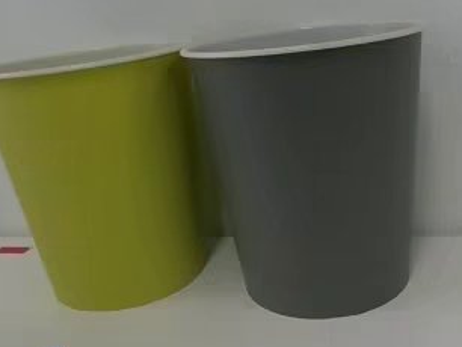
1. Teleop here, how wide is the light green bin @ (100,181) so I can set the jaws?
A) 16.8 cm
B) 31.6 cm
A
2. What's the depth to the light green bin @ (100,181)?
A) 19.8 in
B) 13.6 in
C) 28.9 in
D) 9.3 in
A
